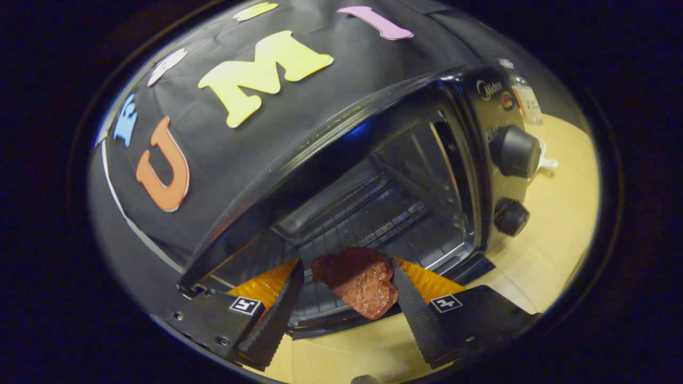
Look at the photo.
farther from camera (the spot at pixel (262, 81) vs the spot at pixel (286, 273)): the spot at pixel (262, 81)
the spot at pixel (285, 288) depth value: 0.095 m
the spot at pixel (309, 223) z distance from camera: 0.310 m
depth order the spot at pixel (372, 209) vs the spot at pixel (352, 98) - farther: the spot at pixel (352, 98)
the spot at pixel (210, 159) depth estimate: 0.363 m
